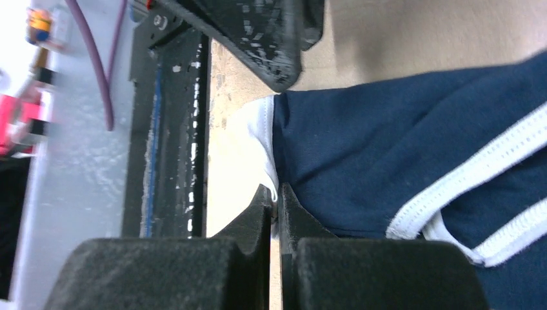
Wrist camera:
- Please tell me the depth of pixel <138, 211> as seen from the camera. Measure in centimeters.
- Its depth is about 25.6 cm.
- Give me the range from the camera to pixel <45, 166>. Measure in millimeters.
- It's about 507 mm away.
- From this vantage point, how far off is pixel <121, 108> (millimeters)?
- It's about 315 mm away.
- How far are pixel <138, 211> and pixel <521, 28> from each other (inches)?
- roughly 11.1 in
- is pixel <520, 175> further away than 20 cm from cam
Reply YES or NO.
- NO.
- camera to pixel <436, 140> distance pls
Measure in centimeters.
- I'd say 10.0 cm.
